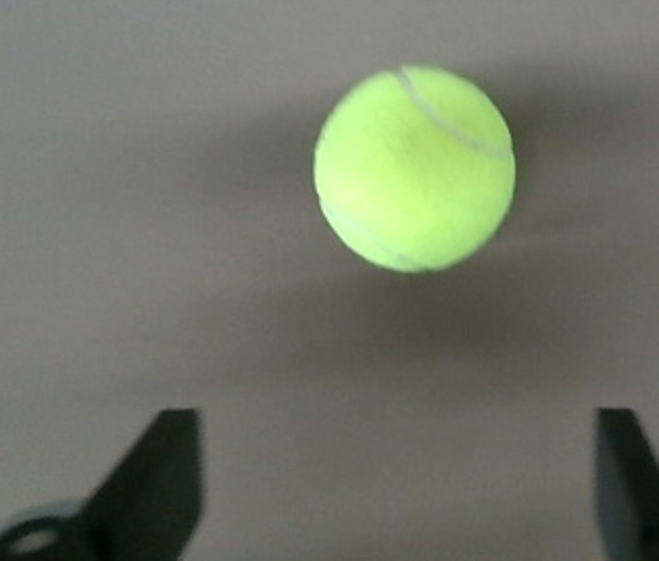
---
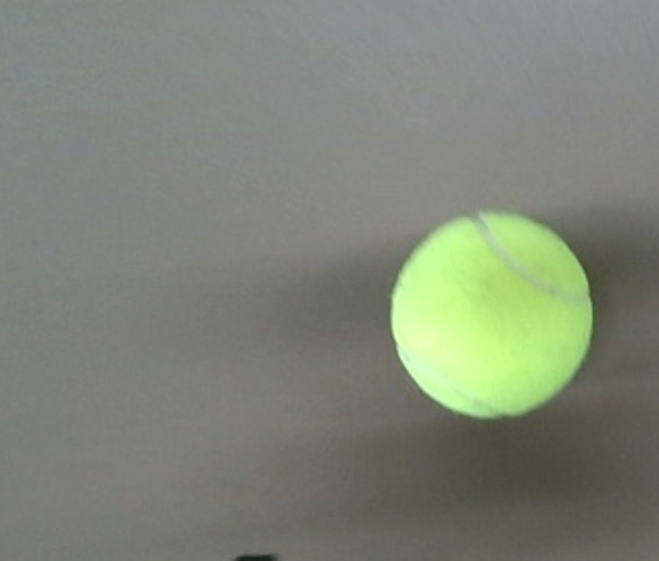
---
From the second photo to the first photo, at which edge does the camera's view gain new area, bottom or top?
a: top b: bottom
b
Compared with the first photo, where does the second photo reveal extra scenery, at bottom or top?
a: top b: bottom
a
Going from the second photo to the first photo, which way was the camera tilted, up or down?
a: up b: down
b
